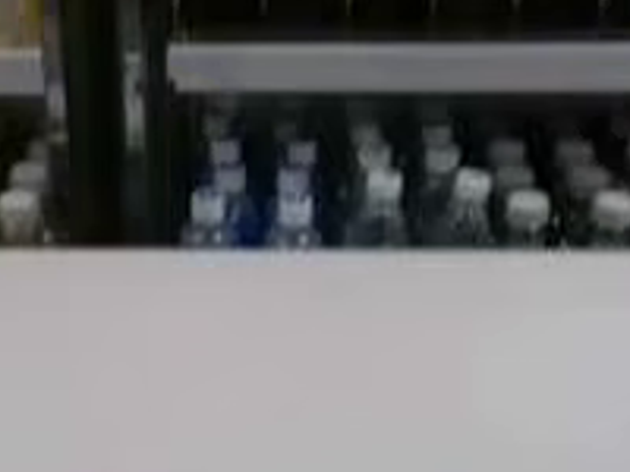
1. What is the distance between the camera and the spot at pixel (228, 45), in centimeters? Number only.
90.4
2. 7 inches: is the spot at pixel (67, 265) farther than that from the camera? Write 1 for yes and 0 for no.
1
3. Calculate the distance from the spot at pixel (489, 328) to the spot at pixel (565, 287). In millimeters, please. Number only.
47
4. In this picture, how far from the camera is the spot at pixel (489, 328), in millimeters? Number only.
405
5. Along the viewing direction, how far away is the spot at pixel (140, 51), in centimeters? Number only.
85.3
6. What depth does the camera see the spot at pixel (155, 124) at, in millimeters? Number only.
895
